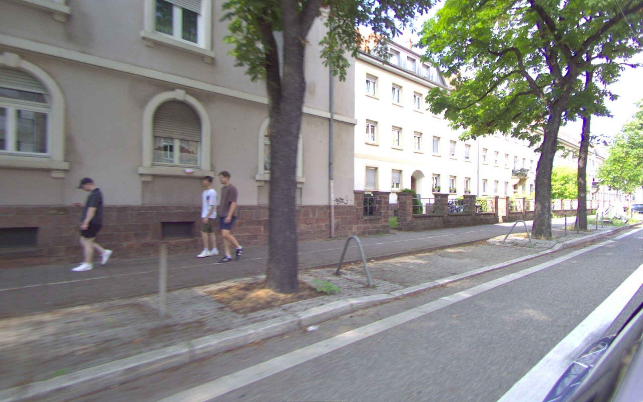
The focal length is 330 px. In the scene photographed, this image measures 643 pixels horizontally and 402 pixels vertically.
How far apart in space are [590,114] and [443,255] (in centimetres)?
961

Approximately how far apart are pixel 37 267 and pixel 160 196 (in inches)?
102

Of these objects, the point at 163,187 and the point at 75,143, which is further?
the point at 163,187

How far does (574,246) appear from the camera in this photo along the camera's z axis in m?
11.6

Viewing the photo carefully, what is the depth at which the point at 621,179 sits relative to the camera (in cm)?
2480

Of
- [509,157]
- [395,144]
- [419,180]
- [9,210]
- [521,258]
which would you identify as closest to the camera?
[9,210]

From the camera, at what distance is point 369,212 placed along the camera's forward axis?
13.5m

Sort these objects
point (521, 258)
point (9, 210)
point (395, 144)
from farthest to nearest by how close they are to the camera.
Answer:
point (395, 144)
point (521, 258)
point (9, 210)

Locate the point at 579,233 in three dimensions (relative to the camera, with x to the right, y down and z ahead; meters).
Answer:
(11.31, 1.53, 14.32)

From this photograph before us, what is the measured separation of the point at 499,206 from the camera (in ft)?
71.5

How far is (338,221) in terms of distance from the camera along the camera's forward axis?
1147 cm

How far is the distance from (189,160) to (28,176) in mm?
3170

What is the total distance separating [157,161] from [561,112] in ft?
44.9

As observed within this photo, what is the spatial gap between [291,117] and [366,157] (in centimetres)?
1676

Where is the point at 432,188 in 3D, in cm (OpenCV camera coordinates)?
(912, -66, 2641)

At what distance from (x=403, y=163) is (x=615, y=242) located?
42.4 ft

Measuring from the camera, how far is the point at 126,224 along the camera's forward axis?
24.0 ft

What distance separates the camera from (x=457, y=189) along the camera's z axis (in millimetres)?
29066

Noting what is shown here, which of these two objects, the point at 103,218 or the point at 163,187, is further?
the point at 163,187

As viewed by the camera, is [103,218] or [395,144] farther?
[395,144]

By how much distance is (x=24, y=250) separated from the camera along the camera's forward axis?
6212 mm

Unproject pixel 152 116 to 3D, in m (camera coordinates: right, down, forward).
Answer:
(-3.83, -1.80, 7.73)

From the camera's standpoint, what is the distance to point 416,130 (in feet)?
82.7
